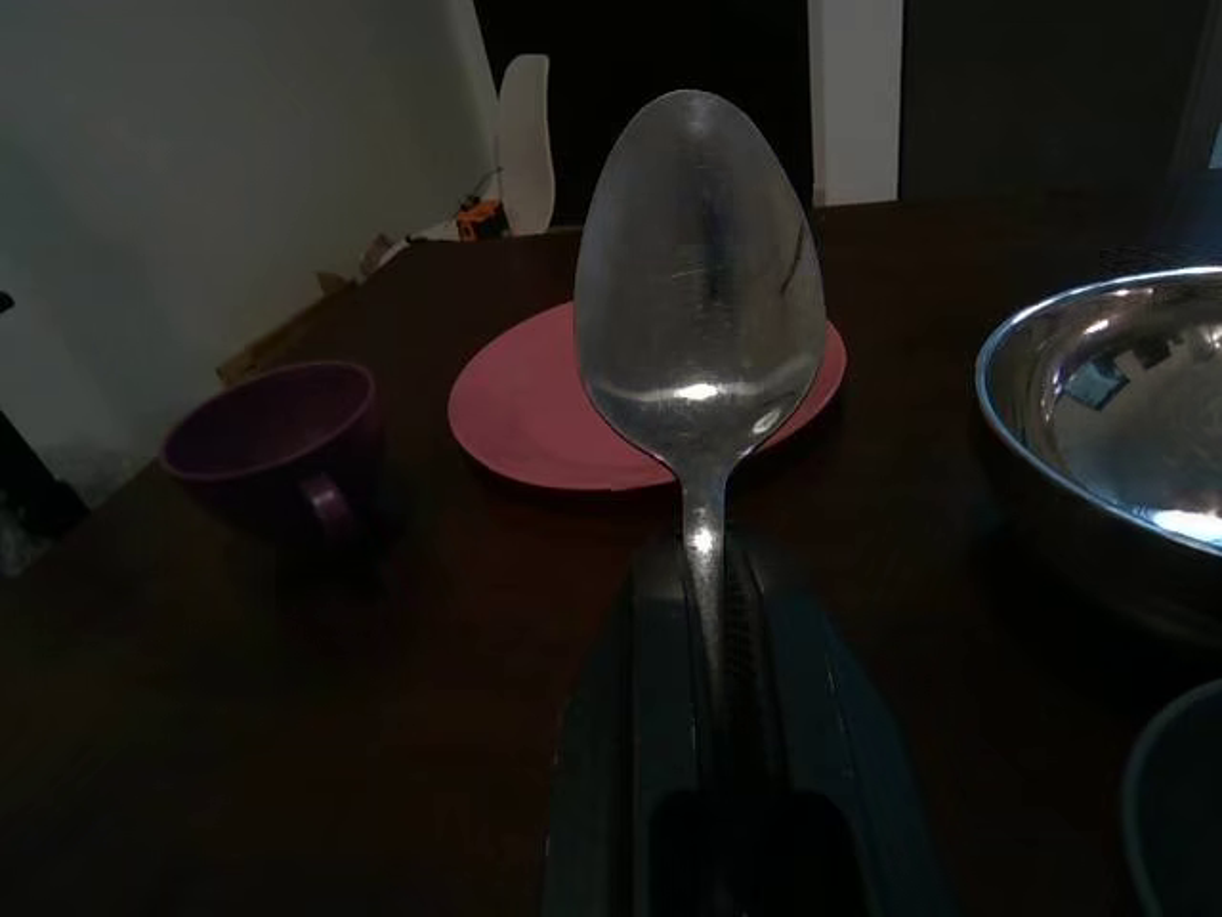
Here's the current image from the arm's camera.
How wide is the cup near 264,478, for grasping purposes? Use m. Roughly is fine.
Maybe 0.09 metres.
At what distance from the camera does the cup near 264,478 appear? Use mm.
It's 298 millimetres away.
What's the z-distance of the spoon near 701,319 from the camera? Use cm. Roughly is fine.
Roughly 13 centimetres from the viewpoint.
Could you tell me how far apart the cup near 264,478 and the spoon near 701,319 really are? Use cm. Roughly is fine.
Straight line: 23 centimetres.
